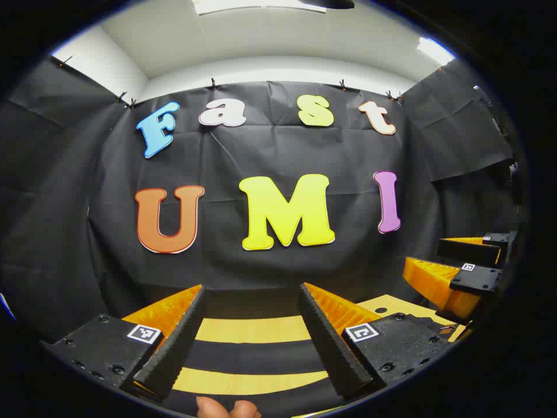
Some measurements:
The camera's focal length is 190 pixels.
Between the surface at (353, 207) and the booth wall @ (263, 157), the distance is 420 millimeters.
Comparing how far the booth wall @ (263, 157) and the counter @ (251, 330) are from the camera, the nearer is the counter.
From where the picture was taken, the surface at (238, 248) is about 621 millimeters away.
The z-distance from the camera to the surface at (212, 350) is 357 millimeters.
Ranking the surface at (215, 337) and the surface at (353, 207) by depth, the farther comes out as the surface at (353, 207).
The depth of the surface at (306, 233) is 646 millimeters.
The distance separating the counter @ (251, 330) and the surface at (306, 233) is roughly 450 millimeters.
